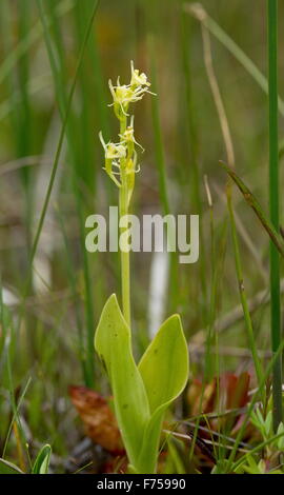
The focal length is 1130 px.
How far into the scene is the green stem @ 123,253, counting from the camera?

About 38.2 cm.

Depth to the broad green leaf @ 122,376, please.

About 37.7 cm.

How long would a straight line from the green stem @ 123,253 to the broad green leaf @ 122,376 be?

About 4.1 cm.

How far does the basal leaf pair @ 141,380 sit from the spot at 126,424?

About 1.8 cm.

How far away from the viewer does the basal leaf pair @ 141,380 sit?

About 37.8 cm.

